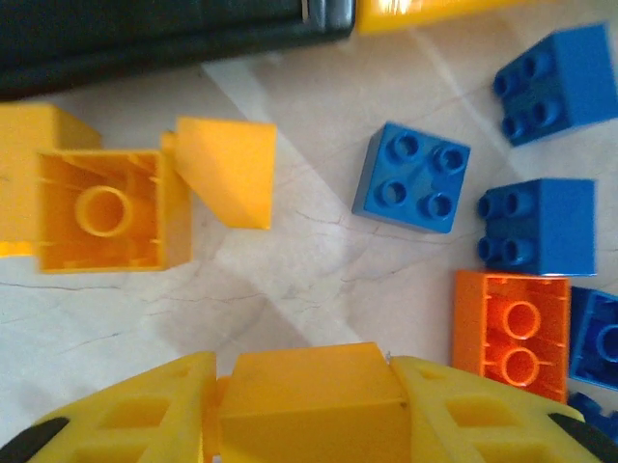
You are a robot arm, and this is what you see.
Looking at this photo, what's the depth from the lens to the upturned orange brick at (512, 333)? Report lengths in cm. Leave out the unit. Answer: 12.9
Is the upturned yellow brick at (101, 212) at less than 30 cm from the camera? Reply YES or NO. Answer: YES
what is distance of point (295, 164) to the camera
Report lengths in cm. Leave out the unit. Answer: 14.3
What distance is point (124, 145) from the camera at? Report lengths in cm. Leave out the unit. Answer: 13.8
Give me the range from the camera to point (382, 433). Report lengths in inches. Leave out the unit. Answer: 3.0
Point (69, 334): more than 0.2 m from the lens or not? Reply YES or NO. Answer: NO
